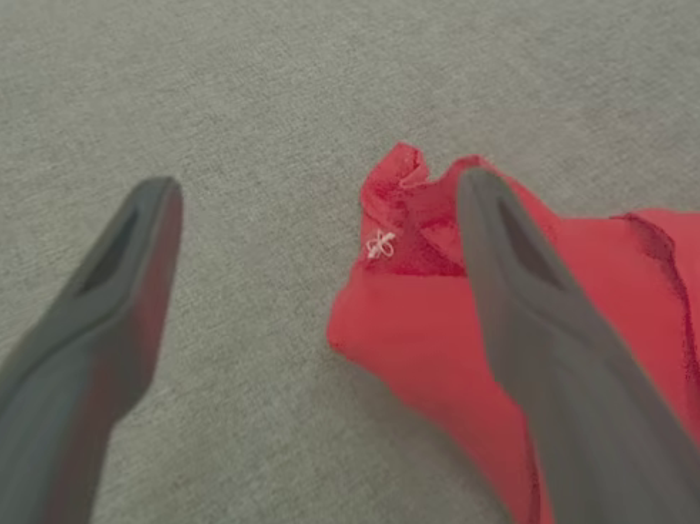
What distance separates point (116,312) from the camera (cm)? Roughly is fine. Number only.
8
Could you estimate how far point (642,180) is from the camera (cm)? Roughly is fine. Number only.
28
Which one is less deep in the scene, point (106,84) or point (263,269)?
point (263,269)
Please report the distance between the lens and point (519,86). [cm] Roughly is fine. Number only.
31
